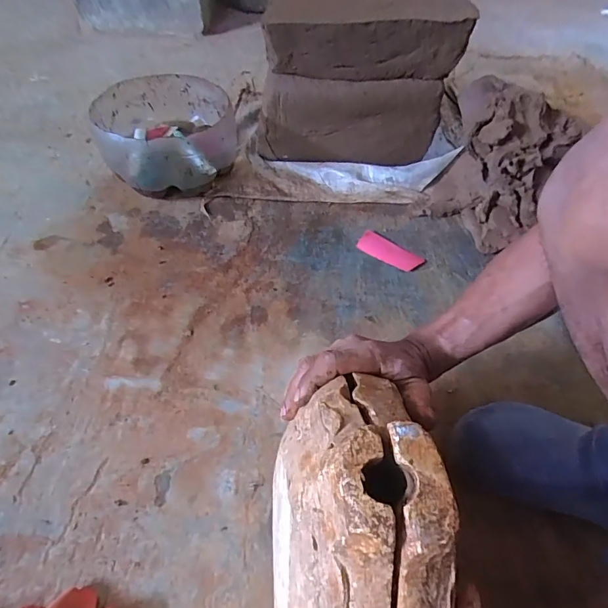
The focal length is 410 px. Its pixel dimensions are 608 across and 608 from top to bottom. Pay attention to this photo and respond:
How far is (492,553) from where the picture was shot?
0.420 meters

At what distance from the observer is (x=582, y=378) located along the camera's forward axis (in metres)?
0.545

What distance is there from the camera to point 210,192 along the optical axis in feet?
2.453

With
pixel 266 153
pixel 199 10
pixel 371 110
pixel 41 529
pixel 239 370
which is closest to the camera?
pixel 41 529

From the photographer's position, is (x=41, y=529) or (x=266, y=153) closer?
(x=41, y=529)

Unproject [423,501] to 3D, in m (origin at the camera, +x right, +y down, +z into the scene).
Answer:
(0.063, 0.103, 0.214)

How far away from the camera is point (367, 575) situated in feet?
0.730

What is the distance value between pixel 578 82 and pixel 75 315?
1265mm

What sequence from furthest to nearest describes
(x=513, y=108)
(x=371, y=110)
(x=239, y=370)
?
(x=371, y=110)
(x=513, y=108)
(x=239, y=370)

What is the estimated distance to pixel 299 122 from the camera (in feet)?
2.414

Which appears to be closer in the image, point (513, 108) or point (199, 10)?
point (513, 108)

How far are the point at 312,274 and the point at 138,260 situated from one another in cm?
28.1

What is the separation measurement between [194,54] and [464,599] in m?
1.335

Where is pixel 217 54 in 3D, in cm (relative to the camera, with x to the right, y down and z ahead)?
(-23.8, -68.9, 112.8)

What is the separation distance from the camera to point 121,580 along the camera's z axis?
0.406m

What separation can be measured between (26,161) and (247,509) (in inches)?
30.74

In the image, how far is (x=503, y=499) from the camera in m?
0.439

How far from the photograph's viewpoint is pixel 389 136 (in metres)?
0.761

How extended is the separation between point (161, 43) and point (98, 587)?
1.302 meters

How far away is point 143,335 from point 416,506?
0.463 m

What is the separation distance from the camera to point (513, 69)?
1.077 metres

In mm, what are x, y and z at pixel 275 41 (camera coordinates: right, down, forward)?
(-44, -402, 626)

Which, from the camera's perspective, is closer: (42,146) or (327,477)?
(327,477)
